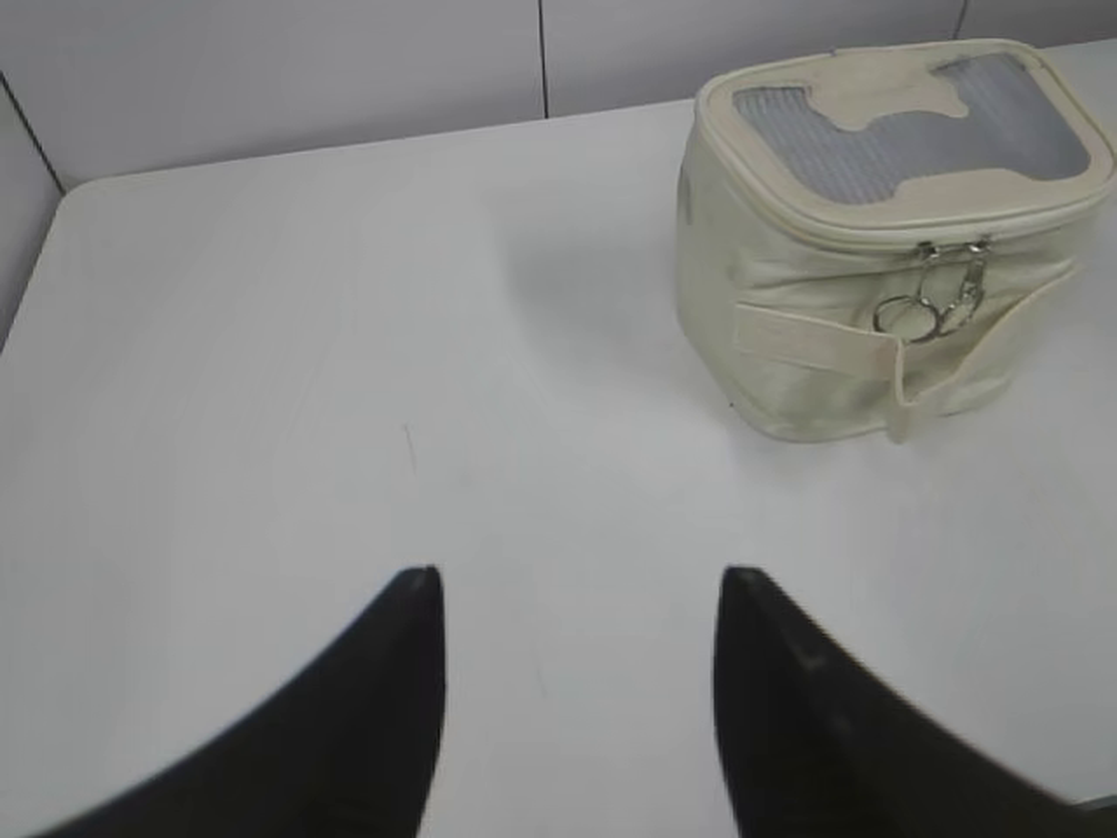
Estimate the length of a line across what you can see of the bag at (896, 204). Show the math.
Physical span: about 21.1 cm
Opposite edges: (896, 48), (896, 439)
Apparent span = 439 - 48 = 391 px
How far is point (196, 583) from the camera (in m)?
0.42
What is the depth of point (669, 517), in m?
0.44
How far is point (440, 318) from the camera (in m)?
0.56
